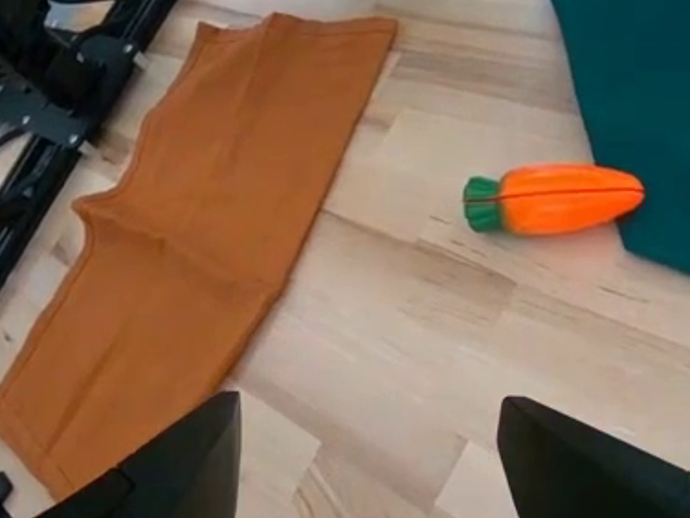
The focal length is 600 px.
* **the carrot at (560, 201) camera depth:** 31.4 cm
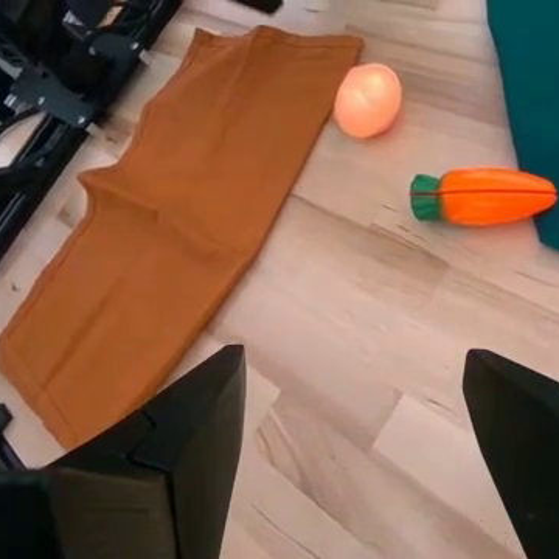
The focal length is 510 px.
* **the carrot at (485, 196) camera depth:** 32.0 cm
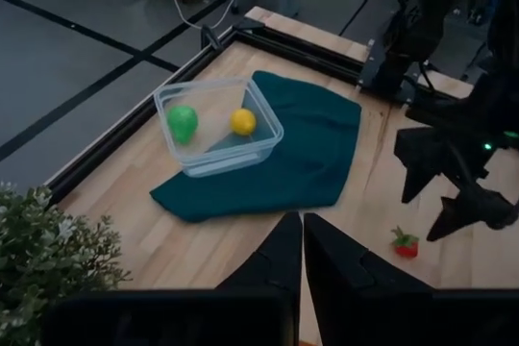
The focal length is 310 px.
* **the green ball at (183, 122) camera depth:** 50.3 cm
